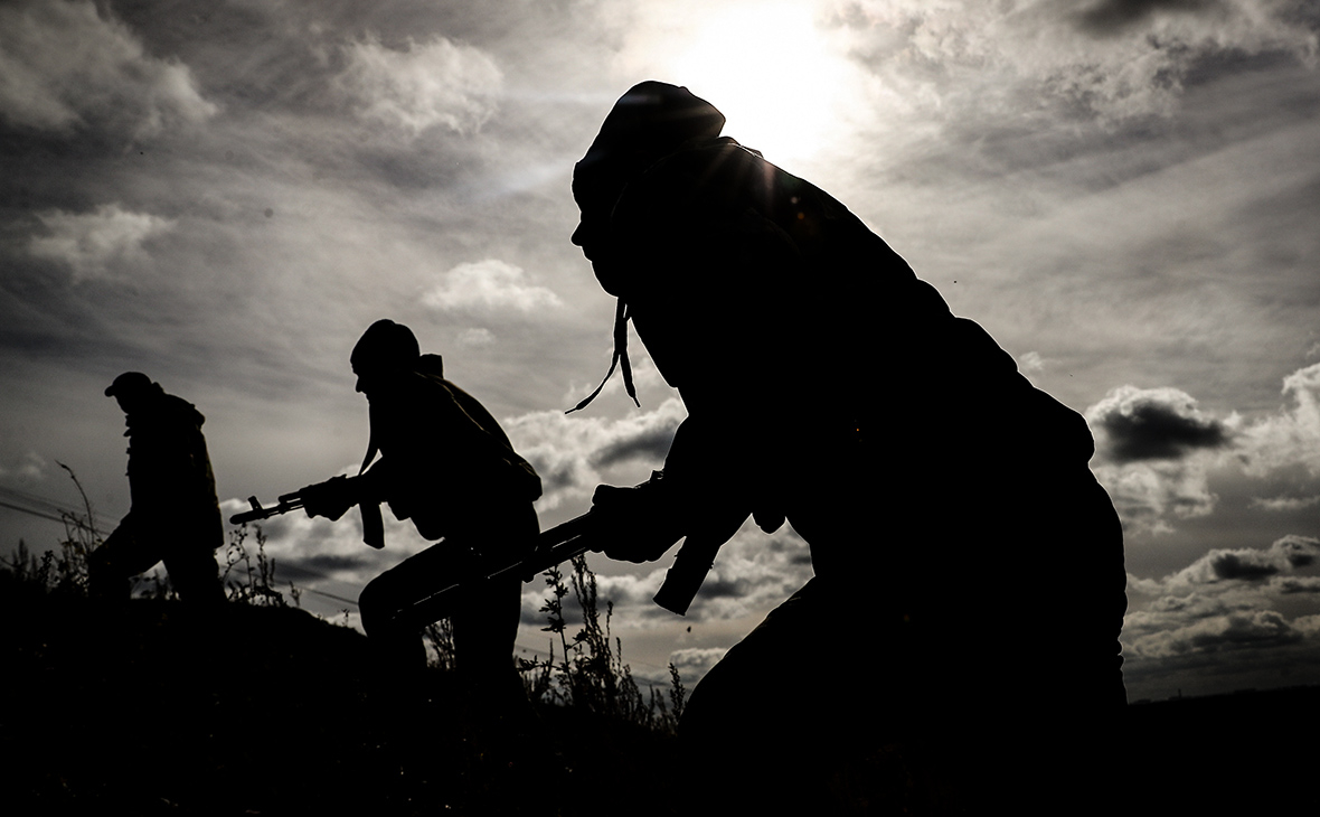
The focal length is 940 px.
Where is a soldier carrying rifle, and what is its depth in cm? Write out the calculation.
Position in the image: (441, 505)
Edges: (394, 322), (481, 705)
Size in pixels = sqrt((481 - 394)**2 + (705 - 322)**2) = 393 px
True size ~ 145.5 cm
Depth = focal length * true size / size in pixels = 940 * 145.5 / 393 = 348.0 cm
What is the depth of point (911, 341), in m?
1.53
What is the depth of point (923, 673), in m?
1.46
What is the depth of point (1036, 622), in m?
1.44
